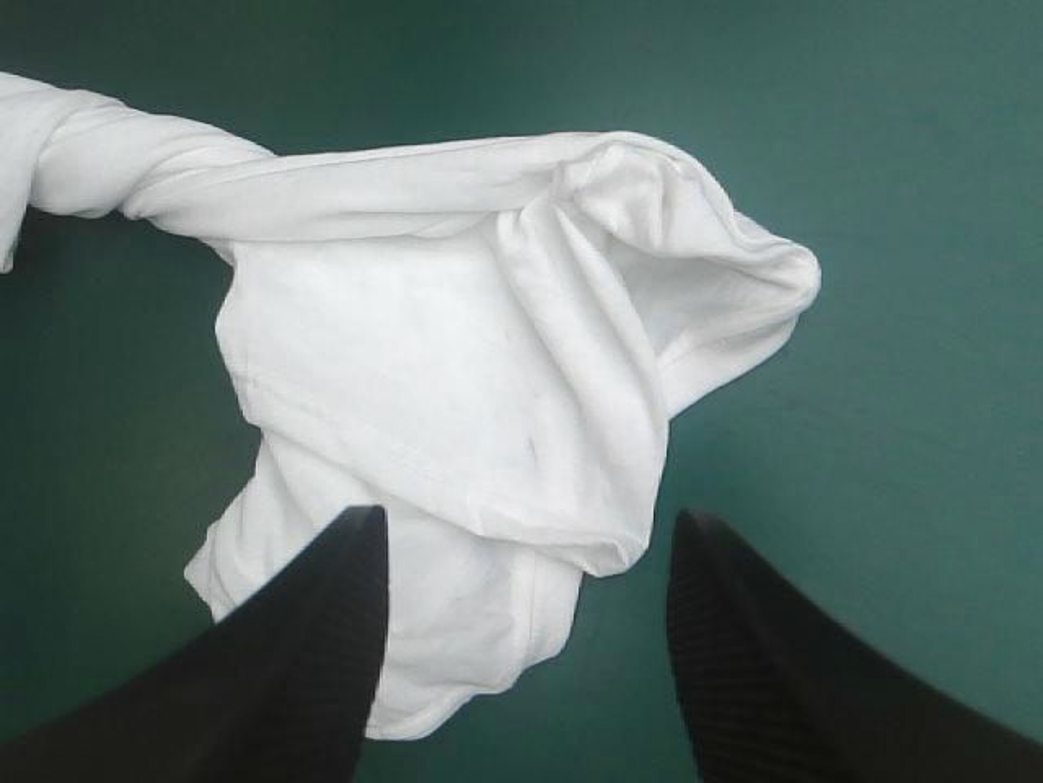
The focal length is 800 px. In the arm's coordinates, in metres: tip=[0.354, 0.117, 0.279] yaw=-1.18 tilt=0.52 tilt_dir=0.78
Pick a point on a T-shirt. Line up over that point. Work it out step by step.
T-shirt: pixel (442, 358)
Spot straight below the gripper: (625, 498)
Offset right in the image ≈ -0.073 m
Offset up in the image ≈ 0.054 m
Image right, in the arm's axes = (cos(yaw), sin(yaw)) = (cos(-1.18), sin(-1.18)) = (0.381, -0.925)
Image up, in the arm's axes = (-sin(yaw), cos(yaw)) = (0.925, 0.381)
Move = offset right × image right + offset up × image up = -0.073 × (0.381, -0.925) + 0.054 × (0.925, 0.381) = (0.022, 0.088) m
New position = tip + move = (0.354, 0.117) + (0.022, 0.088) = (0.376, 0.205) m
Distance to move = √(0.022² + 0.088²) = 0.091 m
Lined up before the move (within 0.02 m)? 0.091 ≥ 0.02, so no
